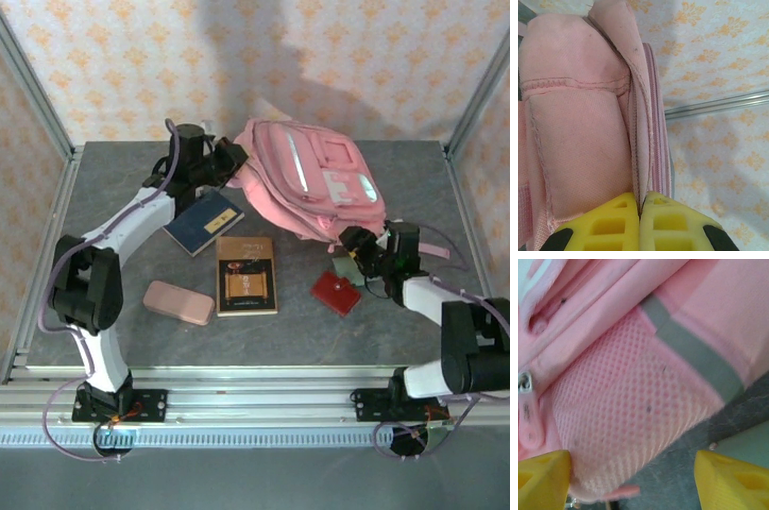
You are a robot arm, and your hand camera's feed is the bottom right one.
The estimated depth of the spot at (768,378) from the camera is 123 millimeters.
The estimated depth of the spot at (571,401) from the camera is 94 millimeters.
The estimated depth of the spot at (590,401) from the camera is 89 millimeters.
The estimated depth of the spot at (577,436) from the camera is 90 millimeters.
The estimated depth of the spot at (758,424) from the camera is 127 millimeters.
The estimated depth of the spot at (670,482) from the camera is 183 millimeters.
